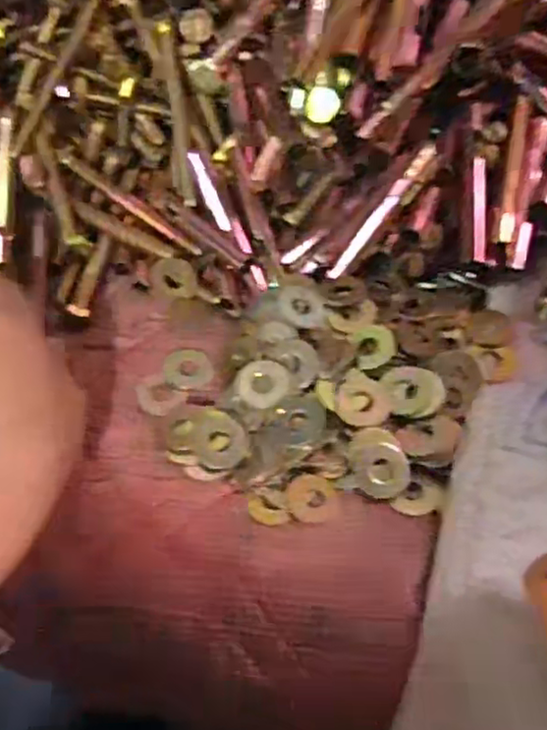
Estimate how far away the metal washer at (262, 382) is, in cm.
31.6
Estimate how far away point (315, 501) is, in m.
0.298
